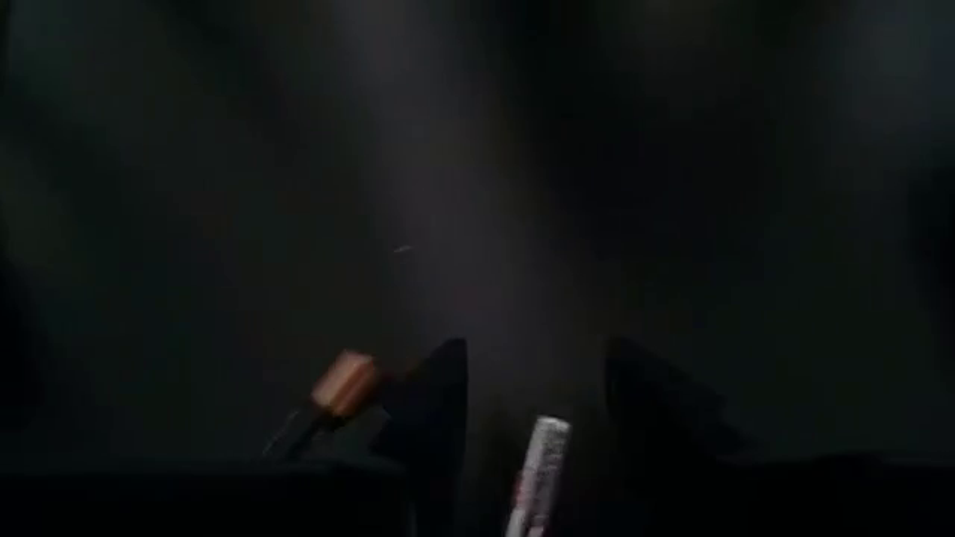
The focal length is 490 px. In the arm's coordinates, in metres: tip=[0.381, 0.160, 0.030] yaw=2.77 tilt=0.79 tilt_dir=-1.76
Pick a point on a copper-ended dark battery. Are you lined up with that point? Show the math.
Copper-ended dark battery: pixel (340, 382)
Spot straight below the gripper: (540, 384)
Offset right in the image: about -0.057 m
Offset up in the image: about -0.001 m
Image right, in the arm's axes = (cos(yaw), sin(yaw)) = (cos(2.77), sin(2.77)) = (-0.932, 0.363)
Image up, in the arm's axes = (-sin(yaw), cos(yaw)) = (-0.363, -0.932)
Move = offset right * image right + offset up * image up = -0.057 * (-0.932, 0.363) + (-0.001) * (-0.363, -0.932) = (0.053, -0.020) m
Goal = tip + move = (0.381, 0.160) + (0.053, -0.020) = (0.434, 0.140) m
Distance to move = sqrt(0.053^2 + (-0.020)^2) = 0.057 m
Lined up (within 0.02 m)? 0.057 >= 0.02, so no
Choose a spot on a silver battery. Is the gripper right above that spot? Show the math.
Silver battery: pixel (540, 463)
Spot straight below the gripper: (540, 384)
Offset right in the image: about 0.000 m
Offset up in the image: about -0.022 m
Image right, in the arm's axes = (cos(yaw), sin(yaw)) = (cos(2.77), sin(2.77)) = (-0.932, 0.363)
Image up, in the arm's axes = (-sin(yaw), cos(yaw)) = (-0.363, -0.932)
Move = offset right * image right + offset up * image up = 0.000 * (-0.932, 0.363) + (-0.022) * (-0.363, -0.932) = (0.008, 0.021) m
Goal = tip + move = (0.381, 0.160) + (0.008, 0.021) = (0.389, 0.181) m
Distance to move = sqrt(0.008^2 + 0.021^2) = 0.022 m
Lined up (within 0.02 m)? 0.022 >= 0.02, so no
